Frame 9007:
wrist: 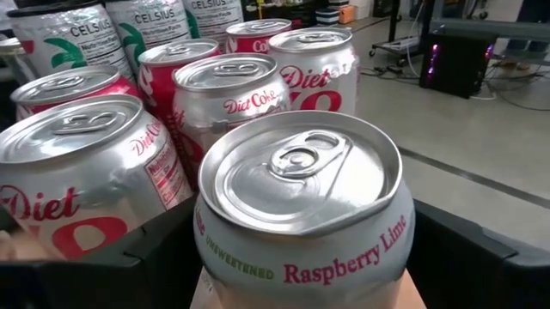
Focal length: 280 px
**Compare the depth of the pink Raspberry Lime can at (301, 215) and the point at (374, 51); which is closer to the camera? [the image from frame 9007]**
The pink Raspberry Lime can at (301, 215).

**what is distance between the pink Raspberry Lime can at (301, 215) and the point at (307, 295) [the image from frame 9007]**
1.8 centimeters.

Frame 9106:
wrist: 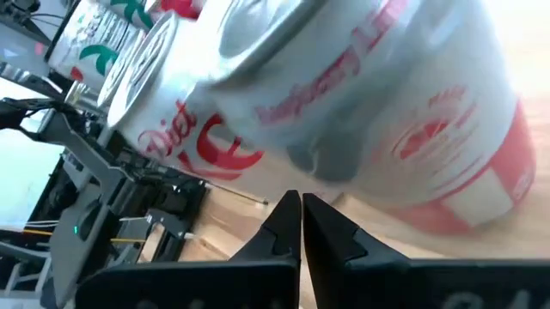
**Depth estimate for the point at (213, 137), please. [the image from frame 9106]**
11.0 centimeters.

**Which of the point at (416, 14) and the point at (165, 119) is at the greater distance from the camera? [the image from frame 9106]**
The point at (165, 119).

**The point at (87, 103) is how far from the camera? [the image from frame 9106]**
23.6 centimeters.

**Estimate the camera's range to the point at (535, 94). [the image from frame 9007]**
227.5 centimeters.

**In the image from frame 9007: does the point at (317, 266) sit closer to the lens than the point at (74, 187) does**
Yes.

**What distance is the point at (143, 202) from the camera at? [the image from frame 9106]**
49.5 centimeters.

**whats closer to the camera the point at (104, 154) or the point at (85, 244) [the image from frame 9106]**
The point at (104, 154).

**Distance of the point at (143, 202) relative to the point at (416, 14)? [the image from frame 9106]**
52.0 centimeters.

